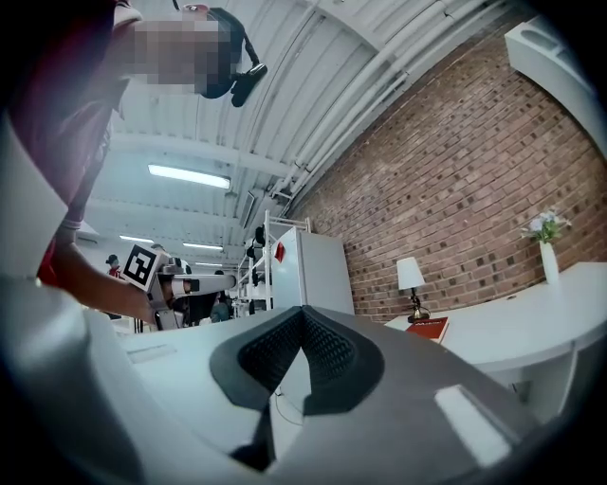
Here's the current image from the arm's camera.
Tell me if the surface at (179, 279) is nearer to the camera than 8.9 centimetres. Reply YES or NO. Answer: NO
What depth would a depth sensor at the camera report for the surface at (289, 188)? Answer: Close to 213.3 centimetres.
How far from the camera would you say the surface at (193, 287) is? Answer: 18.9 centimetres, roughly.
